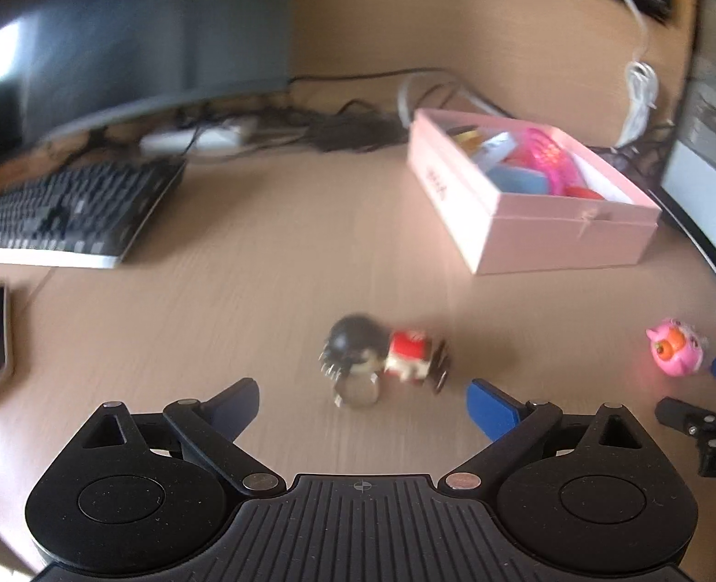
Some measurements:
- distance camera to the pink box near 535,234: 22.1 cm.
- distance camera to point 79,333: 19.5 cm.
- distance camera to point 514,304: 22.4 cm.
- distance camera to point 170,154: 41.8 cm.
- distance camera to point 537,274: 24.7 cm.
- distance camera to point 187,32: 26.2 cm.
